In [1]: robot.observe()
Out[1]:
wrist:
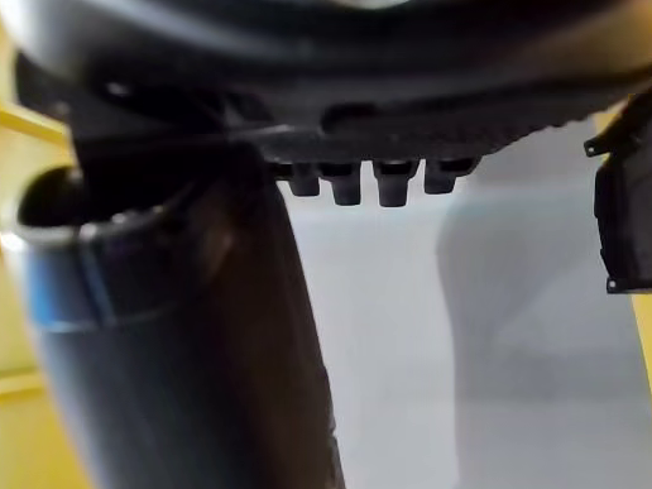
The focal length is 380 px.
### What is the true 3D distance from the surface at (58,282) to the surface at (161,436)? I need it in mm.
Around 33 mm.

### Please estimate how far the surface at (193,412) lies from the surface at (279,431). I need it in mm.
Around 19 mm.

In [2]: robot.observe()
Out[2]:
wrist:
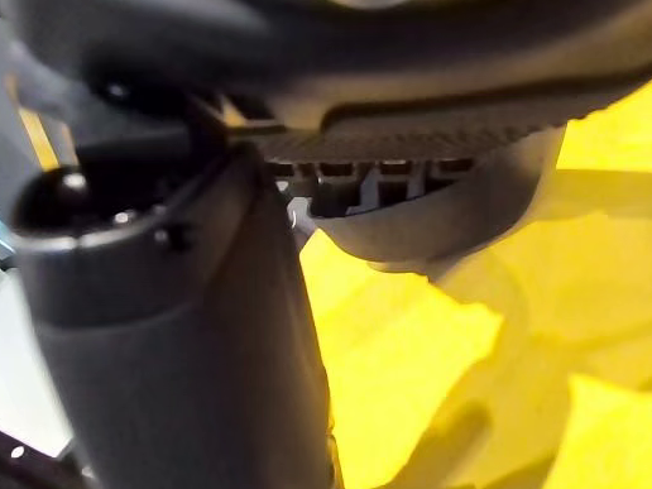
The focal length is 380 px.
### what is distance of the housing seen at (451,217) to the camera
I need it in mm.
Around 157 mm.

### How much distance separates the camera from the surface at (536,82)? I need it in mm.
Around 52 mm.

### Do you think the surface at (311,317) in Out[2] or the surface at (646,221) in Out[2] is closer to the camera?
The surface at (311,317) in Out[2].

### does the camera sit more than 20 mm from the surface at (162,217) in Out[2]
Yes.

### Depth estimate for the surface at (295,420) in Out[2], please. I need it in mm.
Around 66 mm.

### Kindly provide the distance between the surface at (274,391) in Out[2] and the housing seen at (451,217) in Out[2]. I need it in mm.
Around 118 mm.

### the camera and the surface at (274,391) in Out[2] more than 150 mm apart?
No.

